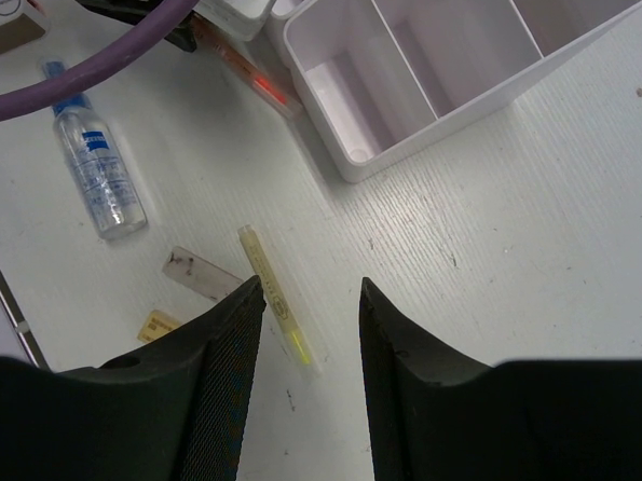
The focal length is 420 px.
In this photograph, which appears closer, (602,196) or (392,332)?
(392,332)

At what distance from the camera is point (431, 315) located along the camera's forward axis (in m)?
0.30

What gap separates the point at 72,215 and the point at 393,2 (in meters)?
0.27

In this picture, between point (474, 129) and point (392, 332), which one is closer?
point (392, 332)

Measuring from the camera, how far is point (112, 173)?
0.936 ft

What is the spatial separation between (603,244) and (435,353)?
0.945 ft

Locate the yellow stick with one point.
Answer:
[272, 294]

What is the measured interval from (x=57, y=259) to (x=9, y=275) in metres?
0.04

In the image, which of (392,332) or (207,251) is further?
(207,251)

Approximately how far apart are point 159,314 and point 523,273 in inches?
10.35

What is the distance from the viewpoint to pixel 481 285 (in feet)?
1.00

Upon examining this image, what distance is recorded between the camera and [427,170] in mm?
307

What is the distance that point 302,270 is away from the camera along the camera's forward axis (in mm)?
306

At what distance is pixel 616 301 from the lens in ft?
0.99

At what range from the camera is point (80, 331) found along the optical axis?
30.6cm

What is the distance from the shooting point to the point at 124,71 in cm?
31.3

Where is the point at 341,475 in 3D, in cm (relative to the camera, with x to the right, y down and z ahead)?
(1.5, 16.8, 30.0)

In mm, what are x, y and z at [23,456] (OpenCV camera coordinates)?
(-27, 19, 38)
